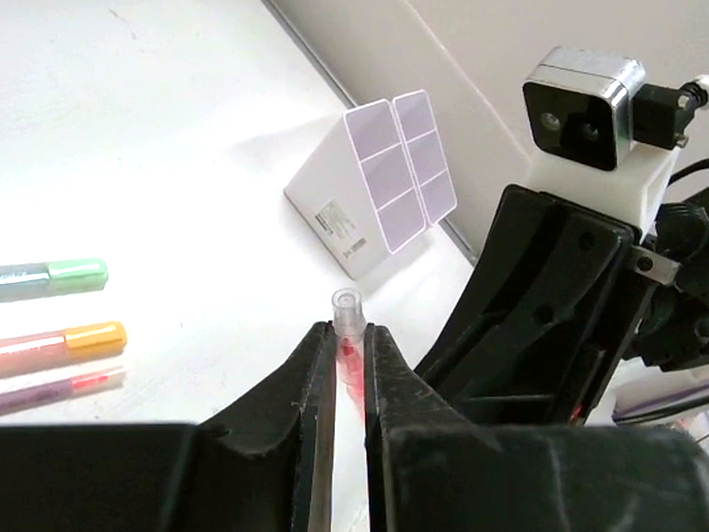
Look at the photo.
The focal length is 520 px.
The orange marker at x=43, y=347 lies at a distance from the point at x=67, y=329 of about 0.023 metres.
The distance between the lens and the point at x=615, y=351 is 0.212 metres.
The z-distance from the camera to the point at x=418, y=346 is 0.631 metres.
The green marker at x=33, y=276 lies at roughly 0.393 metres from the camera.
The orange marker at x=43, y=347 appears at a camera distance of 0.374 metres.
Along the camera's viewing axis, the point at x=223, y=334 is 0.479 metres out.
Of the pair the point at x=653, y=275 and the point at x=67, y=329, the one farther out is the point at x=67, y=329.
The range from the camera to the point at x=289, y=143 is 0.665 metres.
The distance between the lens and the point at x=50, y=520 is 0.031 metres.
